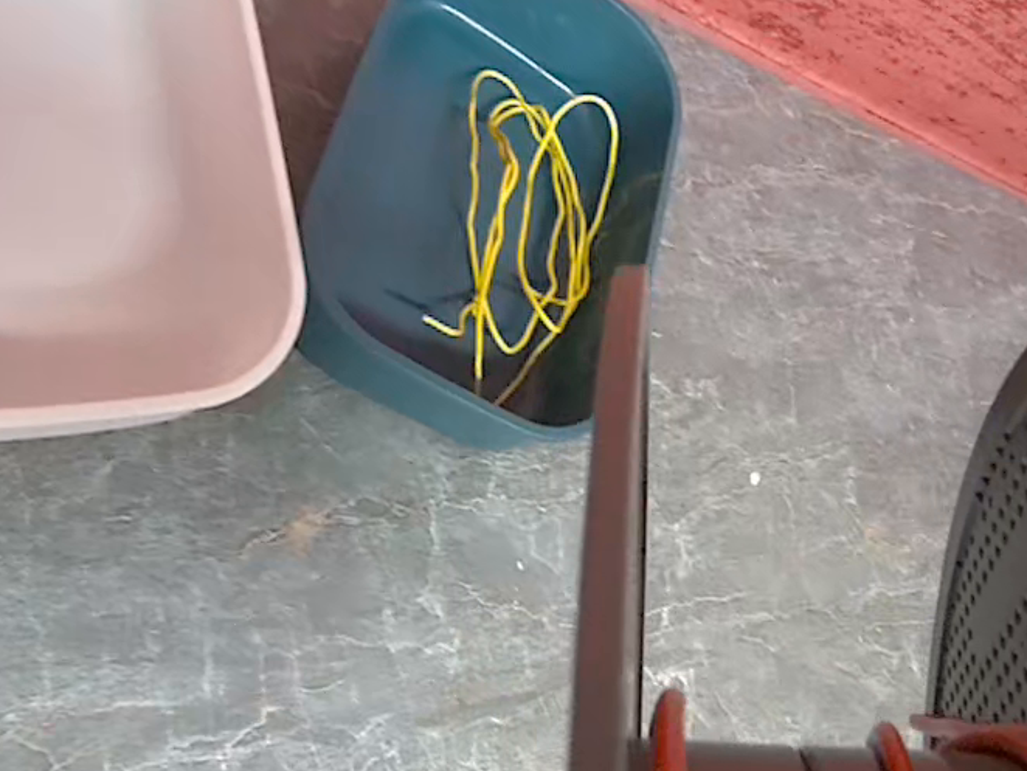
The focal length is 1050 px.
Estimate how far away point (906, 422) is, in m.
0.707
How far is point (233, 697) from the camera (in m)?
0.416
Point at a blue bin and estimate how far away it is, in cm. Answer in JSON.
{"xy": [494, 2], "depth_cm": 56.5}
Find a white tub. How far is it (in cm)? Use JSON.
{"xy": [38, 255], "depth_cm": 41.9}
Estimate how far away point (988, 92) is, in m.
0.786
